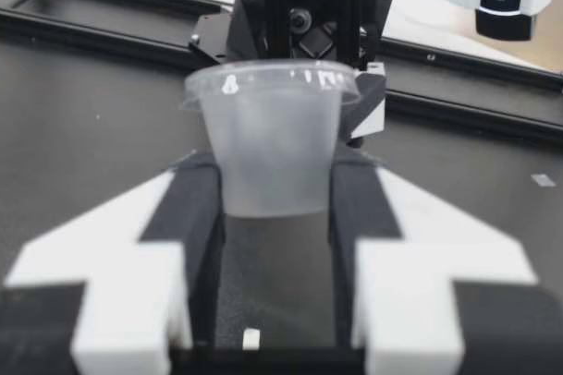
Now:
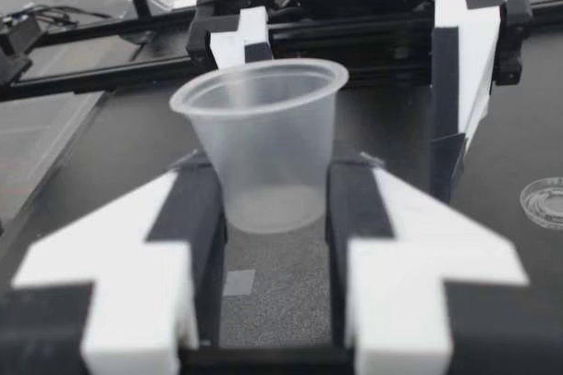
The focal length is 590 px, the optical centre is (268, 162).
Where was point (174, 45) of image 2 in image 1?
[66, 8]
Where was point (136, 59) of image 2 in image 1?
[19, 8]
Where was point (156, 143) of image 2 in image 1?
[21, 105]
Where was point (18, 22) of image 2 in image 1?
out of view
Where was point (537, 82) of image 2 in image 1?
[405, 166]
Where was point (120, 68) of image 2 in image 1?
[3, 12]
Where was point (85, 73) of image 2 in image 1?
out of view
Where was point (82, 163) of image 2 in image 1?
out of view
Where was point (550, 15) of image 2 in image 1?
[428, 109]
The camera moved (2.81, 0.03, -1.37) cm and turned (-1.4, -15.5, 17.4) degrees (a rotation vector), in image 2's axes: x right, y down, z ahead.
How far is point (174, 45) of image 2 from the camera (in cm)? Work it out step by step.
Match in image 1: (66, 8)
Lens distortion: small
Without the rotation = (66, 8) rotated by (1.4, 15.5, -17.4) degrees = (194, 43)
Shift in x = 194 − 174 = 20 px
Pixels from centre = 194 − 268 = -74 px
Depth = (focal length × move right − pixels from centre × move ahead) / shift = (590 × 2.81 − (-74) × (-1.37)) / 20 = (1657.9 − 101.38) / 20 = 1556.52 / 20 = 77.8 cm
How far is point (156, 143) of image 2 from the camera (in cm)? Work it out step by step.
Match in image 1: (21, 105)
Lens distortion: small
Without the rotation = (21, 105) rotated by (1.4, 15.5, -17.4) degrees = (184, 143)
Shift in x = 184 − 156 = 28 px
Pixels from centre = 184 − 268 = -84 px
Depth = (focal length × move right − pixels from centre × move ahead) / shift = (590 × 2.81 − (-84) × (-1.37)) / 28 = (1657.9 − 115.08) / 28 = 1542.82 / 28 = 55.1 cm
